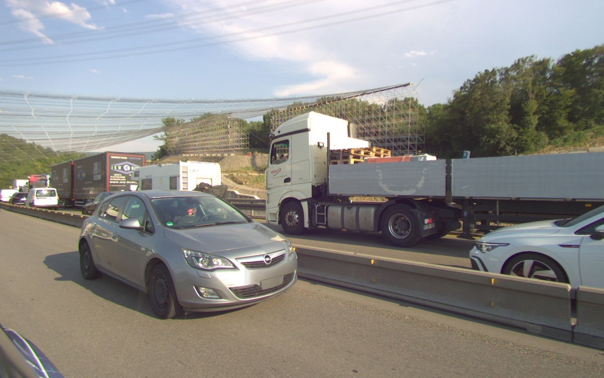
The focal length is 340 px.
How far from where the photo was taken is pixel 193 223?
5.23 metres

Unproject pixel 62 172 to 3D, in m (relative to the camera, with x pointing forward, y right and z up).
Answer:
(30.58, -21.19, 1.43)

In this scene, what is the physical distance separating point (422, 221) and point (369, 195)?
151 centimetres

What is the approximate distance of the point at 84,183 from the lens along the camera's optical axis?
2579 cm

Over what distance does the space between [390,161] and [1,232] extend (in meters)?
14.6

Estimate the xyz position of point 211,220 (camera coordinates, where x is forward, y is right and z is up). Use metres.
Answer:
(5.73, -1.50, -0.52)

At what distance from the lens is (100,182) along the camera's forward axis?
2349cm

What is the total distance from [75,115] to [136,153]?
2137 inches

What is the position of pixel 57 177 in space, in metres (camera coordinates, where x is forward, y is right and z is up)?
(32.15, -22.75, 1.03)

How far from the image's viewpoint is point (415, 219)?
8004mm

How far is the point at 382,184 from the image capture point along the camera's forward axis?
28.0 feet

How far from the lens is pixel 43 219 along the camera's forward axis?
18.8m

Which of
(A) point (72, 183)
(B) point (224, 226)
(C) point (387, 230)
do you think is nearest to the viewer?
(B) point (224, 226)

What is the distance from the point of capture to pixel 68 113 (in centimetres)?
6278

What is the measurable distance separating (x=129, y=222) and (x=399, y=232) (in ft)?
20.1

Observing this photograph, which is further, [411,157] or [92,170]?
[92,170]

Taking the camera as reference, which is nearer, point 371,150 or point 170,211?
point 170,211

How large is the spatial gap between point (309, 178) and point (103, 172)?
1851 cm

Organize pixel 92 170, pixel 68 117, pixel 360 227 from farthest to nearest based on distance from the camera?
pixel 68 117
pixel 92 170
pixel 360 227

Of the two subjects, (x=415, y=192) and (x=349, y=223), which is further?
(x=349, y=223)

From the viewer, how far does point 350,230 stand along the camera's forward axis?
31.3ft

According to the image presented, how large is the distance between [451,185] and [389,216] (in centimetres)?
169

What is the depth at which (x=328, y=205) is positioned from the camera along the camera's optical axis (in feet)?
32.6
